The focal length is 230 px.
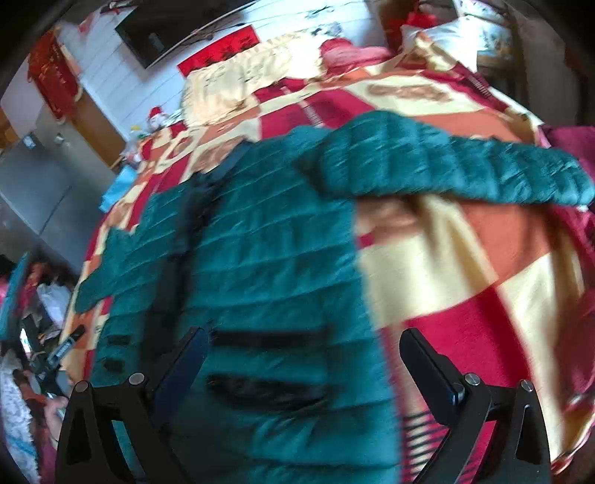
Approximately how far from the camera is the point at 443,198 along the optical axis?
221mm

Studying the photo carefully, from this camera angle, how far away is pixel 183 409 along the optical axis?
17.2 cm

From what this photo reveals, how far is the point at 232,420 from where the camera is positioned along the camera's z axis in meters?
0.158

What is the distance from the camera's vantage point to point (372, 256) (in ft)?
0.732

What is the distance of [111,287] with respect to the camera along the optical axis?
15.14 inches

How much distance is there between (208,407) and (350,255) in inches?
7.72

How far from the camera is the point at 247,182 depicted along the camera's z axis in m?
0.349

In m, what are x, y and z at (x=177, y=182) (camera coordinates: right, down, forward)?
(-0.352, -0.234, 0.563)

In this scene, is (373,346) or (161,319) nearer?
(373,346)

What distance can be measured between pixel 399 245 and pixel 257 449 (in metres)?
0.231

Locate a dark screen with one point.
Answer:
(148,34)

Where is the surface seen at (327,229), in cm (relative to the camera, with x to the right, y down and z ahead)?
(2.9, -3.6, 23.5)

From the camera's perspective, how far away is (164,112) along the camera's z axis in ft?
3.384

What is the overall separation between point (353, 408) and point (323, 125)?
0.491 meters

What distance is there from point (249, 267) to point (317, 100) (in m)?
0.538

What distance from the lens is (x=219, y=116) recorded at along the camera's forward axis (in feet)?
3.027

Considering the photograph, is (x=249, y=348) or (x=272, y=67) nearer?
(x=249, y=348)

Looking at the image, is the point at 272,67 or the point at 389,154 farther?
the point at 272,67
